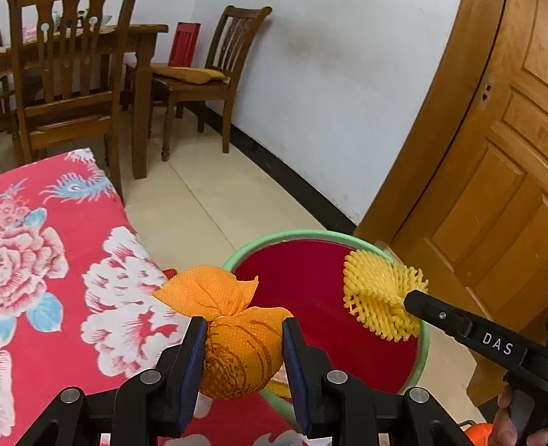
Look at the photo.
Operator: Depth estimate for the surface at (272, 141), please. [meters] Just the number.
Robot: 1.5
Operator: Depth estimate for the surface at (273, 184), please. [meters] Just the number.
Robot: 1.5
Operator: Depth estimate for the surface at (165, 143), please. [meters] Just the number.
Robot: 1.3
Operator: Depth estimate for the surface at (246, 49), please. [meters] Just the number.
Robot: 1.2
